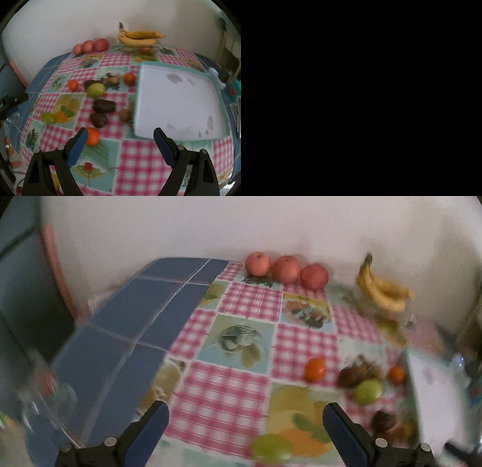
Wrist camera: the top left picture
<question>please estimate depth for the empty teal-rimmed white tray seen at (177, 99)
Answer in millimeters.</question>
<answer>Roughly 213 mm</answer>
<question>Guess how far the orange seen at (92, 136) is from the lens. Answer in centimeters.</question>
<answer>Roughly 16.7 cm</answer>
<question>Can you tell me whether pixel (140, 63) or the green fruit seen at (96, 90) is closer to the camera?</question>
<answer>The green fruit seen at (96, 90)</answer>
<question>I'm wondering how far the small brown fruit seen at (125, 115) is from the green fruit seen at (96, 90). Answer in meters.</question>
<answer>Roughly 0.100 m</answer>
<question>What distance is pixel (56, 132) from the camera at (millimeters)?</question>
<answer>Roughly 206 mm</answer>
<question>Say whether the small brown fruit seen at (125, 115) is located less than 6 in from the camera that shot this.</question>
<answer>No</answer>
